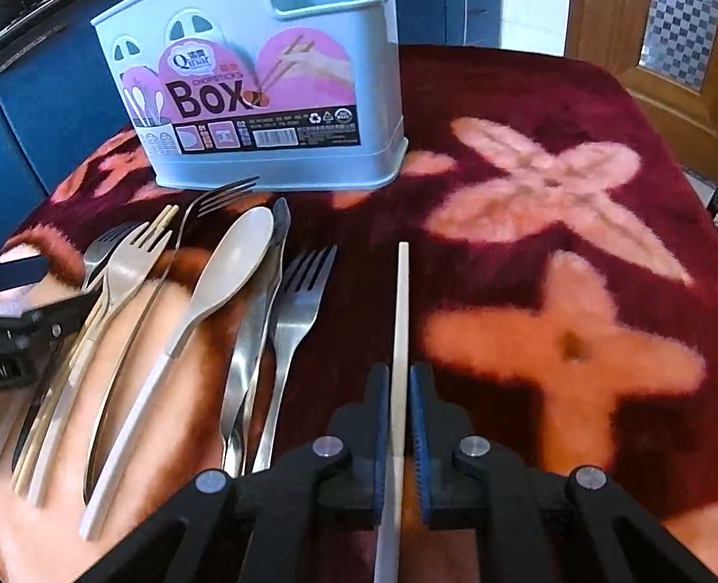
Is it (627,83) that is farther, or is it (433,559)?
(627,83)

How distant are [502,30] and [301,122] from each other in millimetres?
1535

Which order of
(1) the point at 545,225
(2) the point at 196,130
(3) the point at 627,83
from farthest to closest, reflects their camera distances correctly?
1. (3) the point at 627,83
2. (2) the point at 196,130
3. (1) the point at 545,225

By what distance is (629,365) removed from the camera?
110 millimetres

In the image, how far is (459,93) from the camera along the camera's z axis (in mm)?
275

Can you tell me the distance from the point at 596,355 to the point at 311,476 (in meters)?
0.107

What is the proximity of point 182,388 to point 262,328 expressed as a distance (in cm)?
4.1

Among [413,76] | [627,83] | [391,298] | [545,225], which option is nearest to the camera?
[391,298]

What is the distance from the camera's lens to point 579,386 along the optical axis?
0.363ft

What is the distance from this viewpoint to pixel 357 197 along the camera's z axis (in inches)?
7.97

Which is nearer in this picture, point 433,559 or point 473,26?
point 433,559

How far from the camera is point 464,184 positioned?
198mm

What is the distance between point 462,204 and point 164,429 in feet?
0.569

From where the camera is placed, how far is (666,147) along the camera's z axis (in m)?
0.208

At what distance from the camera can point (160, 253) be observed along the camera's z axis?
18.5 cm

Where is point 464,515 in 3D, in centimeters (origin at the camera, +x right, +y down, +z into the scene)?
(1.9, 4.4, 6.2)

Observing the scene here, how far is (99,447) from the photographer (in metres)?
0.120

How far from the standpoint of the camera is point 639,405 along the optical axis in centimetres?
10.1

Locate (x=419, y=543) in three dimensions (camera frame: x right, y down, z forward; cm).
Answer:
(1.6, 7.3, 9.2)

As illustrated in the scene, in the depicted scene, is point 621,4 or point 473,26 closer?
point 621,4

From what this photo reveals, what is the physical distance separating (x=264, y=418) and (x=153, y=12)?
0.207m

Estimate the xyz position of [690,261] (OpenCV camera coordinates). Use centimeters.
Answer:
(16.8, -1.4, 13.9)

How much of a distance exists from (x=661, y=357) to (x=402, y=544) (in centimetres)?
11.4
